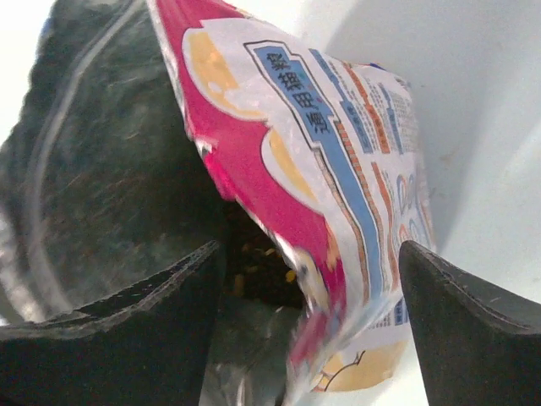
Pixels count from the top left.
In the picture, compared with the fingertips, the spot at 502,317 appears lower.
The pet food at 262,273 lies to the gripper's left.
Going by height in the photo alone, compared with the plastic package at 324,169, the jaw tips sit lower.
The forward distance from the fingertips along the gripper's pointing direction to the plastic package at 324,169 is 1.2 inches.
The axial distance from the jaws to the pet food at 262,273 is 3.2 inches.
